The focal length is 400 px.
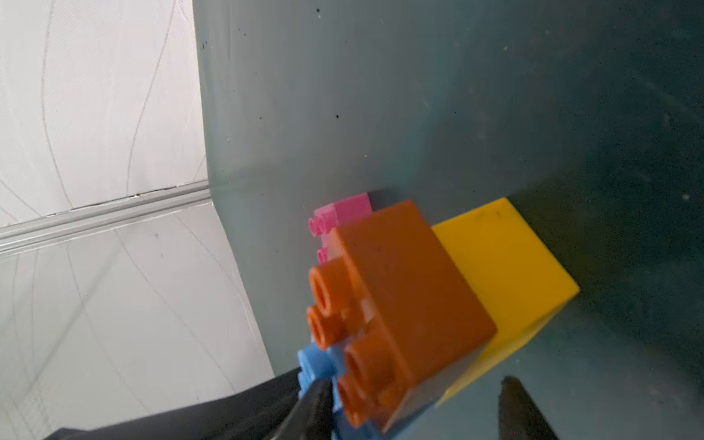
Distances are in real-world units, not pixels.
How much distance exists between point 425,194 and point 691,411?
0.309ft

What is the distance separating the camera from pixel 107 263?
0.797 m

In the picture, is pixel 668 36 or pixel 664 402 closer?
pixel 668 36

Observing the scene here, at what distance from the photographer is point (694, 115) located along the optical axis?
0.065 metres

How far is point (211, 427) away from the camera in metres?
0.130

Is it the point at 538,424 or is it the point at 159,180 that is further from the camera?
the point at 159,180

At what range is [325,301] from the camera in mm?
88

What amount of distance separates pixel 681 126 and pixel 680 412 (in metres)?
0.060

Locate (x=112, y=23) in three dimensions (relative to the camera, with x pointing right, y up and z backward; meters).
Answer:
(-0.316, 0.247, -0.558)

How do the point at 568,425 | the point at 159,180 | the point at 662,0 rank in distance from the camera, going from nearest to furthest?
the point at 662,0 < the point at 568,425 < the point at 159,180

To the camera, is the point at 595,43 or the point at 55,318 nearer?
the point at 595,43

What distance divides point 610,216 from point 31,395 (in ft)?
2.856

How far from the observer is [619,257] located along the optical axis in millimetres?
86

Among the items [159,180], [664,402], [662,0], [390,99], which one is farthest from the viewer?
[159,180]

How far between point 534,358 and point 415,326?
63mm

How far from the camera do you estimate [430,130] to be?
135 millimetres

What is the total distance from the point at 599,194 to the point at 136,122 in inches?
29.45

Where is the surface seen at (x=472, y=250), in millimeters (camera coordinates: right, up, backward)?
(32, -7, -102)

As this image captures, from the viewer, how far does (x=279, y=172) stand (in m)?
0.313

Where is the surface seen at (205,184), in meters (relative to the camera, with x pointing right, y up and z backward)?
(-0.285, 0.071, -0.840)

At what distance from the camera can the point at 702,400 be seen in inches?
3.09

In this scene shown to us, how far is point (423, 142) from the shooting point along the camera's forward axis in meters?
0.142

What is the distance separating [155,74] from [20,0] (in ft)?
0.546
